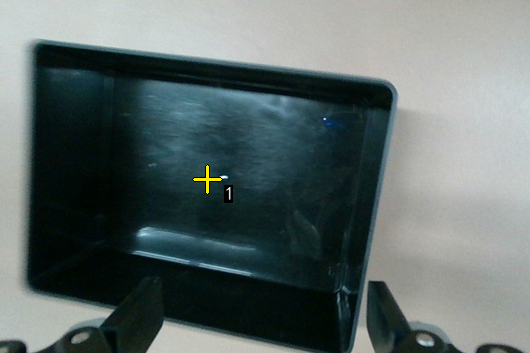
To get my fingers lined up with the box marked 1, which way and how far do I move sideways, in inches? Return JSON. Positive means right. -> {"right_in": -3.1}
